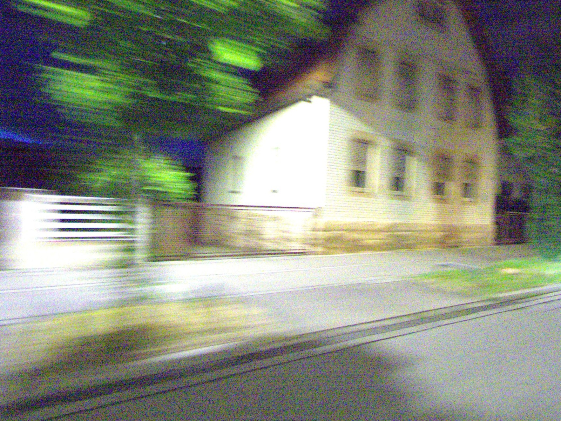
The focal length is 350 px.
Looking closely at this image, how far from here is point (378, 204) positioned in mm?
11424

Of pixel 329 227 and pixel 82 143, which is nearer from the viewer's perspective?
pixel 82 143

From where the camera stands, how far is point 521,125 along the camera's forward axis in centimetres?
938

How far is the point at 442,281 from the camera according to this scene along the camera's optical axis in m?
6.72

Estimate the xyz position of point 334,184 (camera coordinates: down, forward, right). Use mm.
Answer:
(-756, 10473, 1656)

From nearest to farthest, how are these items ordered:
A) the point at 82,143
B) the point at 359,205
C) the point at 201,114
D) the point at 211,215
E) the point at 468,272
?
the point at 82,143, the point at 201,114, the point at 468,272, the point at 359,205, the point at 211,215

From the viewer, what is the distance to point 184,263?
306 inches

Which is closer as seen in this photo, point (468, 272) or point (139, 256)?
point (139, 256)

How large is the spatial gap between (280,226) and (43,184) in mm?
19678

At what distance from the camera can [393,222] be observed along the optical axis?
11622 mm

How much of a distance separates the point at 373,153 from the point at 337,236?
2.94 metres

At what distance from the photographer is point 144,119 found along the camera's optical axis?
382cm

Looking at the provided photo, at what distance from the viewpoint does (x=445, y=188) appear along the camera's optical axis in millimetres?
13234

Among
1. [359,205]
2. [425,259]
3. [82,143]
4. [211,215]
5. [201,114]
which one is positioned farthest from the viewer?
[211,215]

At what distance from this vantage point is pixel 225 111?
3.96 metres

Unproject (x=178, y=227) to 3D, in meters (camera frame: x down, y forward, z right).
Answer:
(0.39, 8.33, -2.43)

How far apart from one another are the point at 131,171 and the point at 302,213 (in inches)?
272

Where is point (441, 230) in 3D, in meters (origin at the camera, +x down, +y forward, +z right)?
(0.73, 12.91, 6.09)

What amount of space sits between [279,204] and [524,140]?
7.24 meters

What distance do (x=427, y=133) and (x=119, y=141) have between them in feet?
37.2

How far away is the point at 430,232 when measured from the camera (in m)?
12.6

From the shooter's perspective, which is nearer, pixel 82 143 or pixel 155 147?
pixel 82 143

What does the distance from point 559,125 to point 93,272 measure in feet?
36.8
